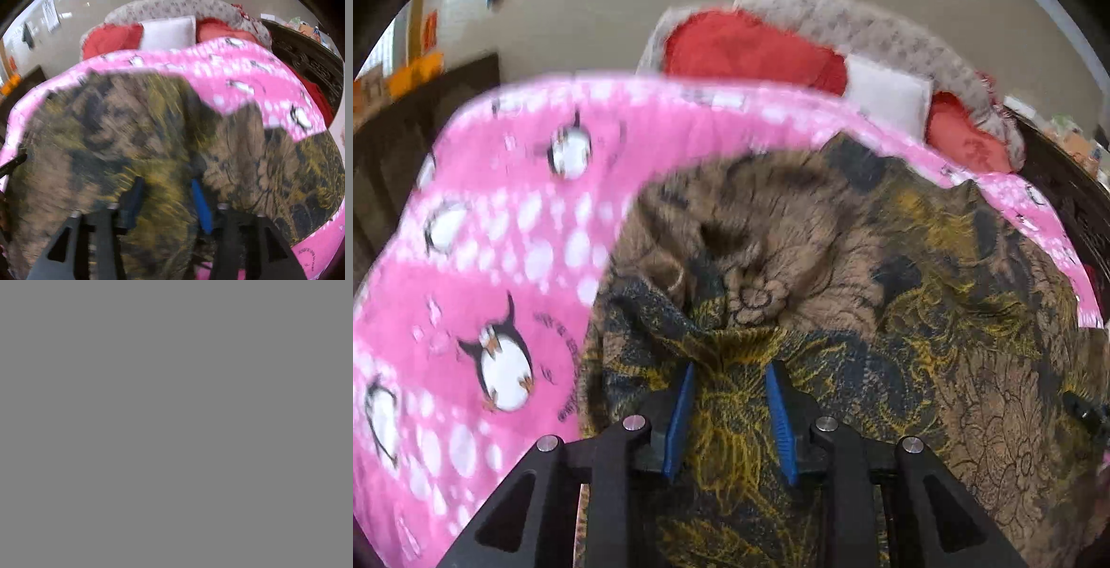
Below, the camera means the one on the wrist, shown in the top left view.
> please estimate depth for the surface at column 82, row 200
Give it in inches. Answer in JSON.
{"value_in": 4}
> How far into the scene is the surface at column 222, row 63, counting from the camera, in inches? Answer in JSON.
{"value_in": 8}
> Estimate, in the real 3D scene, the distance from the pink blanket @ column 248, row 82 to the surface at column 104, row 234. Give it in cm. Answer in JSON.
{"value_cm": 23}
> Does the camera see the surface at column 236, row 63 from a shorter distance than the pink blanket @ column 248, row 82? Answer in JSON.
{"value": false}
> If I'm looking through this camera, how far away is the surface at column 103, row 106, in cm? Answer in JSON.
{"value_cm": 15}
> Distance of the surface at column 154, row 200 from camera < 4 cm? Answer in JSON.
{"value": false}
